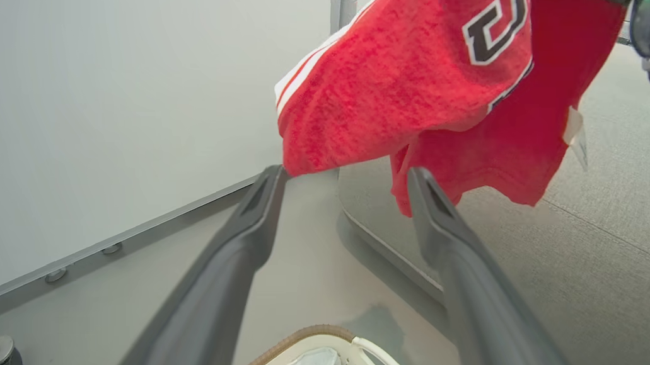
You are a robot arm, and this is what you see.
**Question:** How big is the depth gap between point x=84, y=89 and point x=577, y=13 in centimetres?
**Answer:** 31.5 centimeters

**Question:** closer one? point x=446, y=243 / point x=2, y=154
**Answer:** Point x=446, y=243

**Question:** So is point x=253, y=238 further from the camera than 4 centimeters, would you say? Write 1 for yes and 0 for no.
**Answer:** 1

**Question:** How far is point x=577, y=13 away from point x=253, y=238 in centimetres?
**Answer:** 18.9 centimeters

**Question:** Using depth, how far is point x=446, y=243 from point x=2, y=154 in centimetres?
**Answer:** 61.0 centimeters

